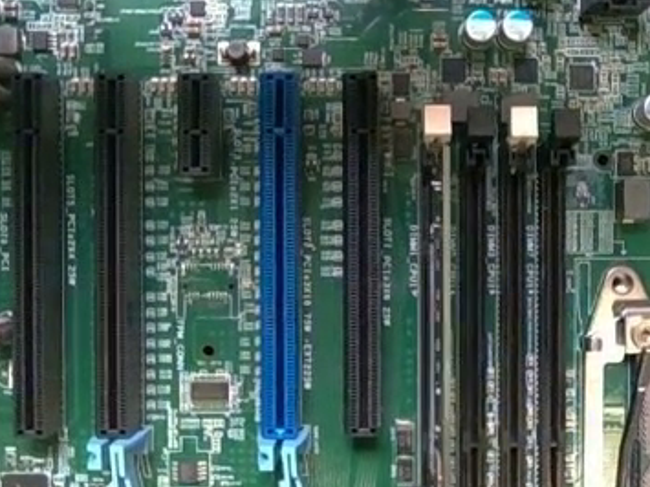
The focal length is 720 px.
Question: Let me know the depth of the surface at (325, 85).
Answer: 18.7 centimeters

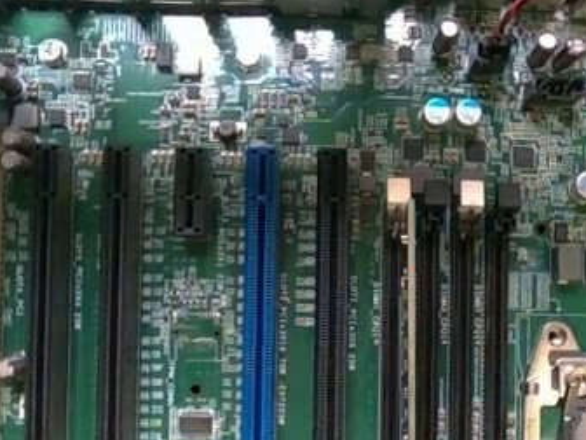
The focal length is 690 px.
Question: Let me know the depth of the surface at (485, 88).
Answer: 21.0 centimeters

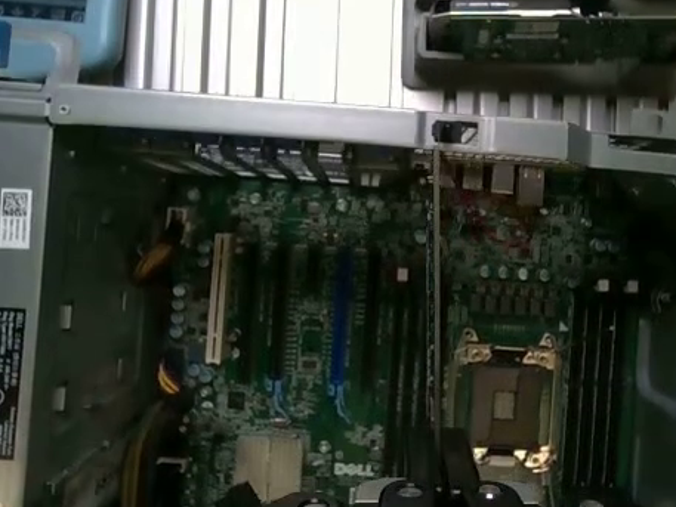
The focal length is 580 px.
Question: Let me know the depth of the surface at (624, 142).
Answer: 26.0 centimeters

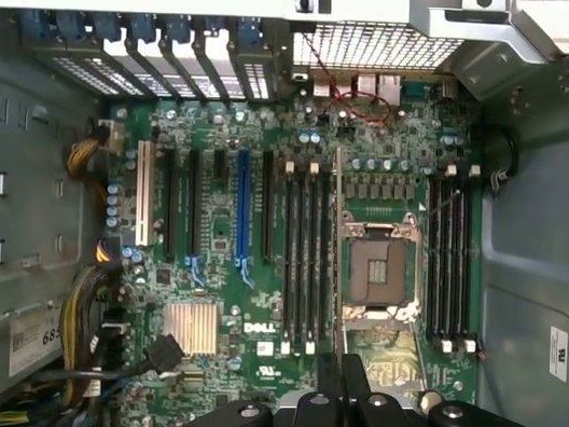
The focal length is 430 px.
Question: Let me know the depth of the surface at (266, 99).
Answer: 35.8 centimeters

